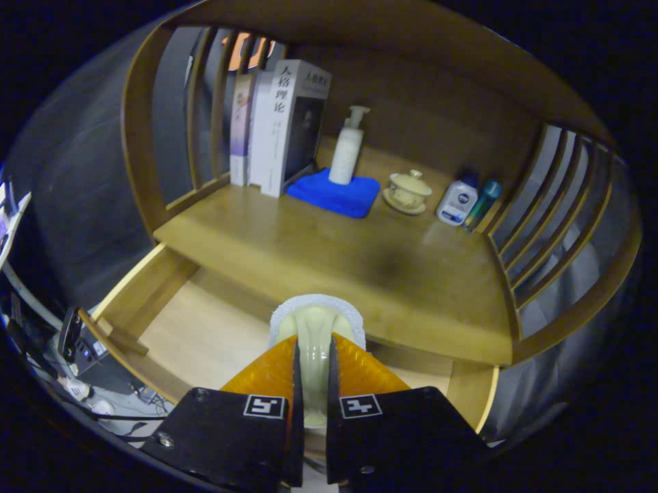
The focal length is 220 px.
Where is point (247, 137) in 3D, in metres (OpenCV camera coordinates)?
(-0.128, -0.202, 0.294)

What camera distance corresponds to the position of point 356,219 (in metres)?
0.347

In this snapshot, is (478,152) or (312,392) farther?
(478,152)

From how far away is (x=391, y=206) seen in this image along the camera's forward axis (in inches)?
16.02

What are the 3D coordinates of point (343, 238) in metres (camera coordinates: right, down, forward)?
(0.020, -0.012, 0.302)

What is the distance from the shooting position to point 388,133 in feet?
1.196

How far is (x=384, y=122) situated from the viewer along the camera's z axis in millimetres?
350

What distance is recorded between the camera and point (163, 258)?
0.242m

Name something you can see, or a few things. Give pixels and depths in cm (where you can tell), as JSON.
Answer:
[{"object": "sponge", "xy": [317, 319]}, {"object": "white pump bottle", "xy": [347, 147], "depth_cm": 36.7}, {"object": "blue cloth", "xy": [332, 194], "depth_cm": 35.5}, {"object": "saucer", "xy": [401, 208], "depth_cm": 38.2}, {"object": "teal bottle", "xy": [483, 202], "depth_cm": 35.9}, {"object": "pulled-out wooden drawer", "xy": [147, 291], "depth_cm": 22.1}]

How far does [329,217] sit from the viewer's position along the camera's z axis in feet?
1.105

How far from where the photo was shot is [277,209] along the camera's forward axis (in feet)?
1.079

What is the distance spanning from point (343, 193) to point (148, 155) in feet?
1.007

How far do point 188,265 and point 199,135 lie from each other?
23.5 cm

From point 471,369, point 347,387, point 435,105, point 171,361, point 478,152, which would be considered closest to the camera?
point 347,387

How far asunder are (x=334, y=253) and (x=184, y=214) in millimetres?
235

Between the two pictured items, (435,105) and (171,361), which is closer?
(171,361)

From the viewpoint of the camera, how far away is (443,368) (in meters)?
0.272
